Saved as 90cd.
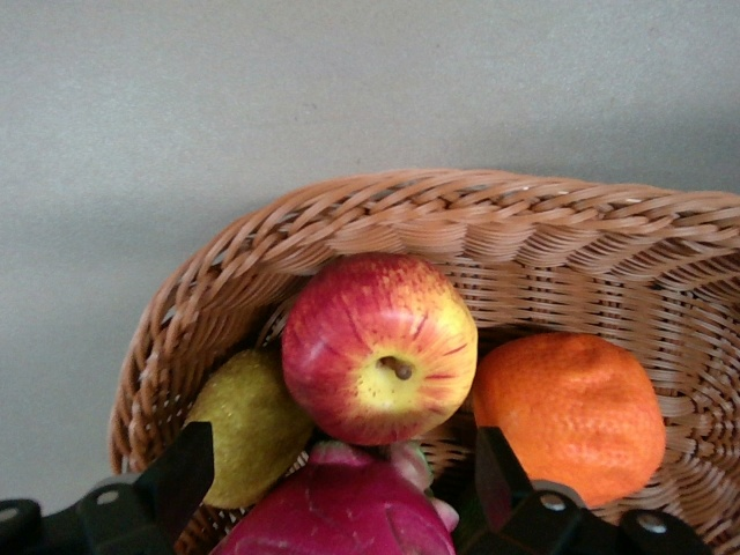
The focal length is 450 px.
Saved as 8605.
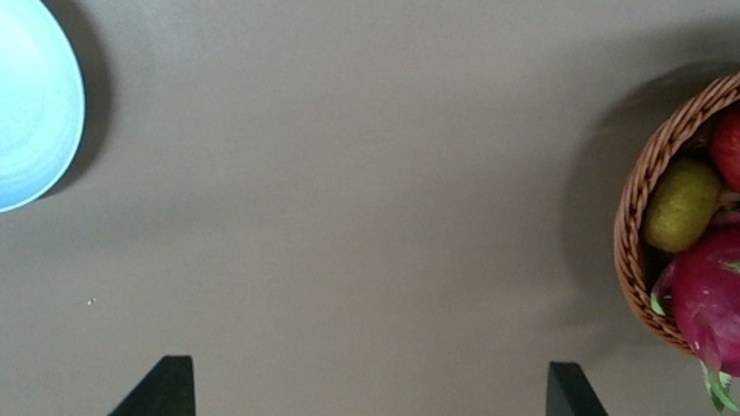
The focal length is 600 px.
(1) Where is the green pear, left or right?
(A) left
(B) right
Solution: B
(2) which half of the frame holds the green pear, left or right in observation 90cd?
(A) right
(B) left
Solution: B
